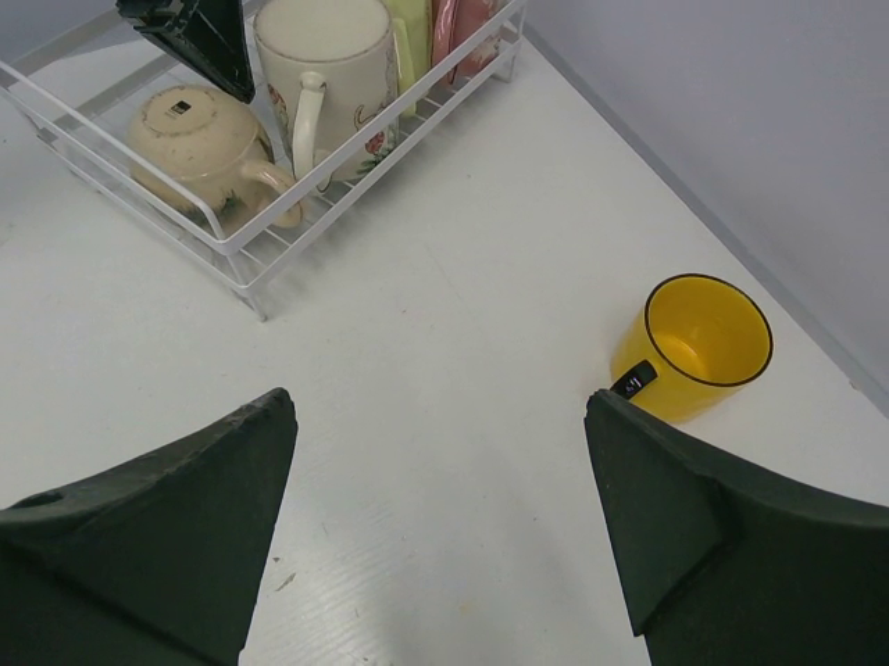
Which way, left or right in the camera view, would the beige cup seen at (196, 132) need to slide to close the horizontal gap with the yellow mug seen at (699, 340)?
Answer: right
A crop window is centered on the beige cup seen at (196, 132). To re-center it on the yellow mug seen at (699, 340), which way should it slide, left or right?
Answer: right
